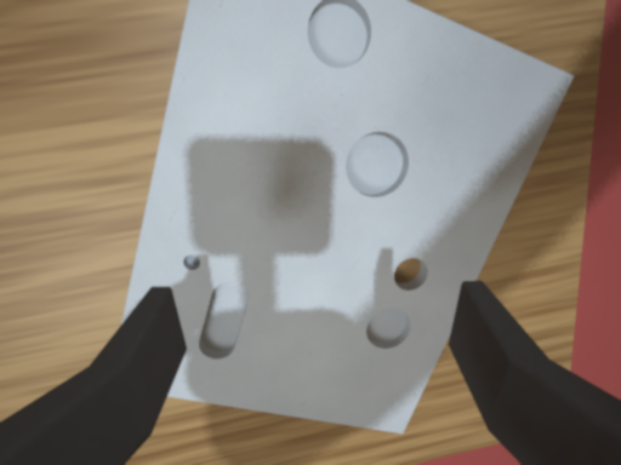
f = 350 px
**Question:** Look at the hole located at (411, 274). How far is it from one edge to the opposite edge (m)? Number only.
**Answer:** 0.016

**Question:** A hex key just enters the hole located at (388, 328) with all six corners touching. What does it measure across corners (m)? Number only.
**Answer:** 0.022

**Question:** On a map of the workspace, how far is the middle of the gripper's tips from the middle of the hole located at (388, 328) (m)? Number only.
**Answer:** 0.063

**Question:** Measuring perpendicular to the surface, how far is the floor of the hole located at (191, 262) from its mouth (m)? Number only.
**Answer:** 0.005

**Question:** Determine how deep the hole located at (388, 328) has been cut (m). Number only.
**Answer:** 0.005

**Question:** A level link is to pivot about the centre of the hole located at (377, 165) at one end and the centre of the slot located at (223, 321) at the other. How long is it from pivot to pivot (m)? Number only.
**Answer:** 0.095

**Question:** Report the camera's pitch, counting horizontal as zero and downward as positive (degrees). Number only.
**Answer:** 71

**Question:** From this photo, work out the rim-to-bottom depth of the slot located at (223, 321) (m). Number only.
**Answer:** 0.006

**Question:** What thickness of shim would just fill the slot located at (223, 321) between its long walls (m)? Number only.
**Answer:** 0.016

